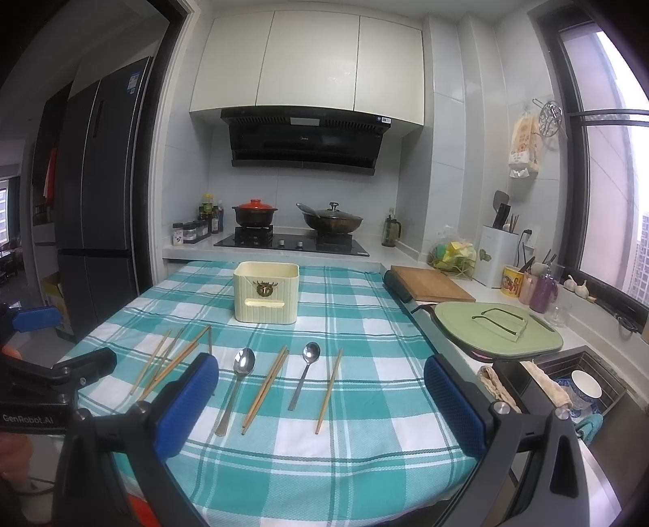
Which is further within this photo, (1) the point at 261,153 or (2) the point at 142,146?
(1) the point at 261,153

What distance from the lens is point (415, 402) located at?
0.37 m

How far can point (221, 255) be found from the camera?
1031 mm

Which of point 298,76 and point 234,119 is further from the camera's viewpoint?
point 234,119

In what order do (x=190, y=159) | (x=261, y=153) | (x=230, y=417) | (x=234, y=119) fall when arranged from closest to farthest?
(x=230, y=417) < (x=234, y=119) < (x=190, y=159) < (x=261, y=153)

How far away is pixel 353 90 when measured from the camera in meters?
0.97

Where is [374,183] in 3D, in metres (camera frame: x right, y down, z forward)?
(0.347, -0.620, 1.484)

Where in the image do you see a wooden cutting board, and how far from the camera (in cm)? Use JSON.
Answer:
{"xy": [430, 283], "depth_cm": 76.4}

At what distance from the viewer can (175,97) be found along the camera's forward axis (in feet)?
2.61

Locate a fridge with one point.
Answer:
[98, 211]

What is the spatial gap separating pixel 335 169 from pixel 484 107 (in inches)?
38.29

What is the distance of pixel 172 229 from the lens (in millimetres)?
1076

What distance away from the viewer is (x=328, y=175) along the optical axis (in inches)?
57.66

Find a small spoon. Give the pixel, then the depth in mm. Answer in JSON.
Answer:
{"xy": [304, 373], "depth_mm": 445}

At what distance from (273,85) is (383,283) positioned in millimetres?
1103

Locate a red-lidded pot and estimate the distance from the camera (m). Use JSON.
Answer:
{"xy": [254, 213], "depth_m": 1.206}

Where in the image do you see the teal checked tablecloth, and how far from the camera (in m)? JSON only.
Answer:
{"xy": [356, 446], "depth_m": 0.290}

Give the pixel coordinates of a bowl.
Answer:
(583, 386)

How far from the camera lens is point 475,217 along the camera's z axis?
3.106 ft

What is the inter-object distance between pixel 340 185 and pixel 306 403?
4.532 feet

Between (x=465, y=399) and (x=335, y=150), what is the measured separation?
4.719ft

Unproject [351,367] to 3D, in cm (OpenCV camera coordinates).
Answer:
(6.1, 17.2, 46.9)

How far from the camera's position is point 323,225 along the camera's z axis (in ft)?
3.95
